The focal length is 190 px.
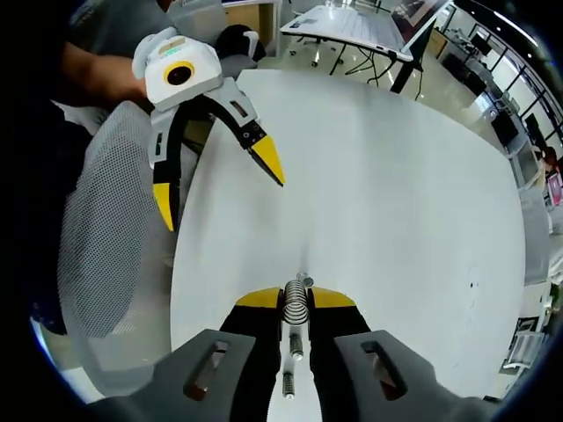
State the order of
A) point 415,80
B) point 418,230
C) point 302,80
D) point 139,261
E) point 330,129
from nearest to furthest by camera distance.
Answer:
point 139,261 < point 418,230 < point 330,129 < point 302,80 < point 415,80

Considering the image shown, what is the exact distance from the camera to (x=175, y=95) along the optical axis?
0.130m

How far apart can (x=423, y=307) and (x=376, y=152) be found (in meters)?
0.300

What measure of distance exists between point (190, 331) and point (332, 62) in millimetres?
2375

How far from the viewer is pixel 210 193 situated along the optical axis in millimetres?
276

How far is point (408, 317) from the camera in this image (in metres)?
0.222

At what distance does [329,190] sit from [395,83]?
500 mm

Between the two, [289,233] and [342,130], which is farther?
[342,130]

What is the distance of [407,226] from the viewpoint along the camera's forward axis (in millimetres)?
270

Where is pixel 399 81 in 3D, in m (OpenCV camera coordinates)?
(0.359, -0.407, 0.419)

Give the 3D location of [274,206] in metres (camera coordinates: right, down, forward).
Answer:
(-0.020, -0.001, 0.273)

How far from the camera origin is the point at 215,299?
22.7cm

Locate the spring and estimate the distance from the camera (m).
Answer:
(296, 303), 0.096 m

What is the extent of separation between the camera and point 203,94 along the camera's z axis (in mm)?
151

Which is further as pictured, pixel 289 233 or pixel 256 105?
pixel 256 105

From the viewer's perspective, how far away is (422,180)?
0.986 feet

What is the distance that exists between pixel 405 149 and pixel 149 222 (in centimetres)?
50.0

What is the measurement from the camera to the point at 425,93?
152.3 centimetres
